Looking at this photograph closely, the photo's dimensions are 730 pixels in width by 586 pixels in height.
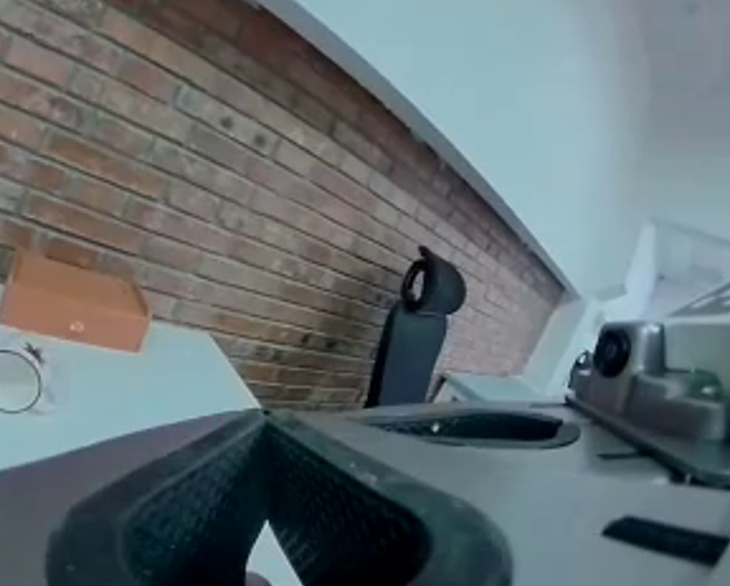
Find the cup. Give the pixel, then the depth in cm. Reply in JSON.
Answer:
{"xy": [8, 379], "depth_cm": 28.8}

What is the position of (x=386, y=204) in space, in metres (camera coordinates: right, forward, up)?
(0.063, 1.038, 0.238)

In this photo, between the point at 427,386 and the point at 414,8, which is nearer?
the point at 414,8

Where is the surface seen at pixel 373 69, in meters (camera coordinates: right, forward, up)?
(0.035, 0.676, 0.427)

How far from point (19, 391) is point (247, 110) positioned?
24.14 inches

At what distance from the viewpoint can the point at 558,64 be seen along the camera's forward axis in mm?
1196

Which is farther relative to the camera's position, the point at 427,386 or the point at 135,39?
the point at 427,386

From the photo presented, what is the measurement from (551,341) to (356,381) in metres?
1.794

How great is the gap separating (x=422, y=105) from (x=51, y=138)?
2.439ft

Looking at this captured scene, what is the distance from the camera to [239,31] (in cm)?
58.0

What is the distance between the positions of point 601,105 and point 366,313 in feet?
4.892

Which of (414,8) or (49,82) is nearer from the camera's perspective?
(49,82)

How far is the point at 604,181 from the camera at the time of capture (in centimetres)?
194.8

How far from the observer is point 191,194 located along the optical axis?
650 mm

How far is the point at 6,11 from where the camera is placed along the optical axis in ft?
0.989

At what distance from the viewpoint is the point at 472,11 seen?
0.803 metres

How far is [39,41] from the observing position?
14.11 inches

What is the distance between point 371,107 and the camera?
872 mm
